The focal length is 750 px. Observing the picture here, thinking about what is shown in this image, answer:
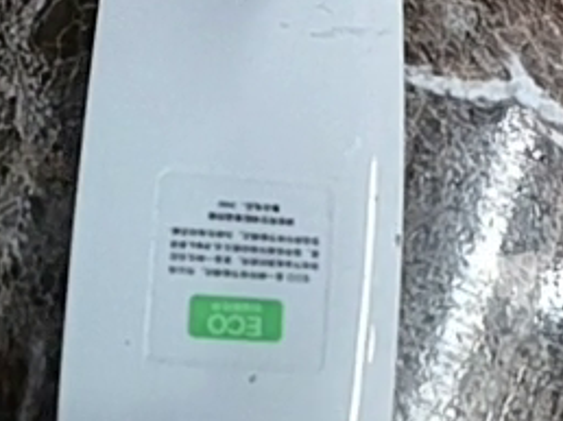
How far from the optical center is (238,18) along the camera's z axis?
0.127 meters

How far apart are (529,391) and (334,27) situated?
8.1 cm

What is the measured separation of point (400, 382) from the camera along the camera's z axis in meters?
0.141

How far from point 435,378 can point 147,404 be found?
59mm

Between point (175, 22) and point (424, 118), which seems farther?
point (424, 118)

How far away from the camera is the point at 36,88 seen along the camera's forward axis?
136mm

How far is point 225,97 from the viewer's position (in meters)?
0.124

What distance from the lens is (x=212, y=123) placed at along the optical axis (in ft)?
0.403

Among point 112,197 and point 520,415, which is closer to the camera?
point 112,197

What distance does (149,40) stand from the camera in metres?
0.124

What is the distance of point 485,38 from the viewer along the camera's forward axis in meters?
0.157

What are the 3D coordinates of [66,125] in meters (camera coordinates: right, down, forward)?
(-0.040, -0.017, 0.136)

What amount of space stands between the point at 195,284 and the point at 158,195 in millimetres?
16

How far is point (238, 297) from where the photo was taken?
0.390 ft

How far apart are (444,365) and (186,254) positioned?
0.190 ft

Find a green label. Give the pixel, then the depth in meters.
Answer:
(236, 321), 0.118 meters

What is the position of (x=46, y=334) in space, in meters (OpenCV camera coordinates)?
(-0.042, 0.022, 0.129)
